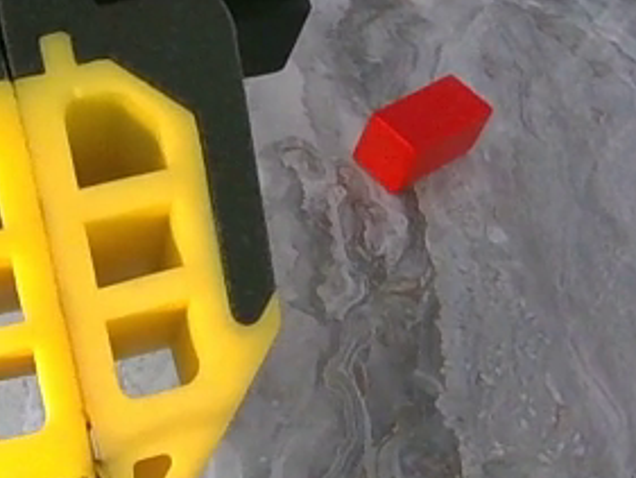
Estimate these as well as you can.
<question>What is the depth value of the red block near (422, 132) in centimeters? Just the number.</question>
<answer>42.1</answer>
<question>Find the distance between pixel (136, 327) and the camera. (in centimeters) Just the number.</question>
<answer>10.5</answer>
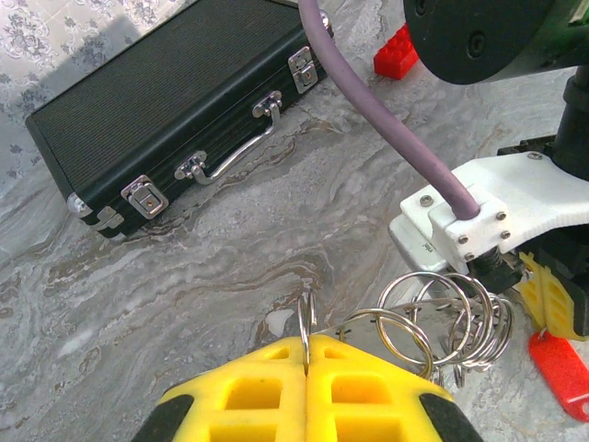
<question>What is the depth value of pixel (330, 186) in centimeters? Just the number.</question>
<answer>31.9</answer>
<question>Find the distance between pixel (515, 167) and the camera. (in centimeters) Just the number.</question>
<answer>15.0</answer>
